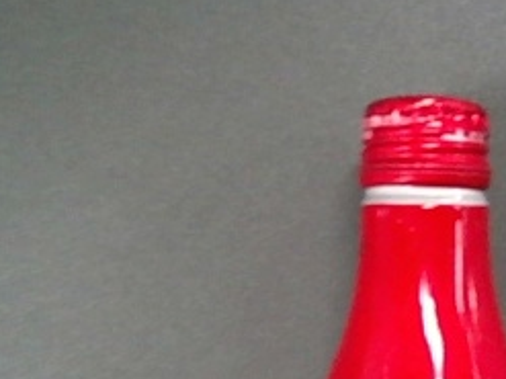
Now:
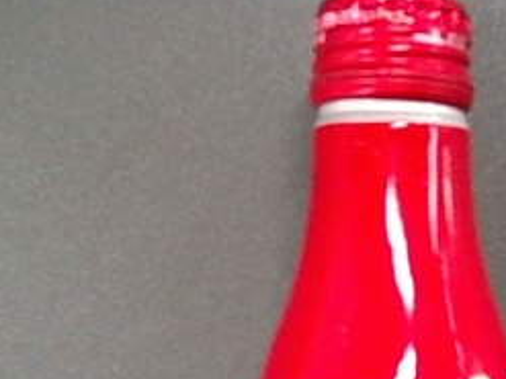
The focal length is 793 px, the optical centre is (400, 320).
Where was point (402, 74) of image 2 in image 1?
[433, 167]
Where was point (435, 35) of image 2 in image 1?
[459, 134]
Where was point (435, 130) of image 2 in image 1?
[459, 209]
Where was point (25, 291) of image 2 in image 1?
[123, 328]
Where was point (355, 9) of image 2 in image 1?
[395, 114]
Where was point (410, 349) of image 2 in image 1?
out of view
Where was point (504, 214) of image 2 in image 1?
out of view
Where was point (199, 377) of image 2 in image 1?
out of view
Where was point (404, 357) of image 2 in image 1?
out of view
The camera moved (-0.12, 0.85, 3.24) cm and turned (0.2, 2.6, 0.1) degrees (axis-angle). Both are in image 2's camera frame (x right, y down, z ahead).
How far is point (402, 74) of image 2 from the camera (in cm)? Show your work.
Same point in image 1: (433, 167)
Lens distortion: small
Without the rotation = (433, 167) rotated by (-0.2, -2.6, -0.1) degrees = (397, 170)
Parallax in y = 170 − 74 = 96 px
Pixels from centre = 170 − 320 = -150 px
Depth = (focal length × move down − pixels from centre × move ahead) / parallax = (793 × 0.85 − (-150) × 3.24) / 96 = (674.05 − (-486)) / 96 = 1160.05 / 96 = 12.1 cm
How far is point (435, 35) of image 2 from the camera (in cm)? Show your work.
Same point in image 1: (459, 134)
Lens distortion: small
Without the rotation = (459, 134) rotated by (-0.2, -2.6, -0.1) degrees = (423, 137)
Parallax in y = 137 − 35 = 102 px
Pixels from centre = 137 − 320 = -183 px
Depth = (focal length × move down − pixels from centre × move ahead) / parallax = (793 × 0.85 − (-183) × 3.24) / 102 = (674.05 − (-592.92)) / 102 = 1266.97 / 102 = 12.4 cm
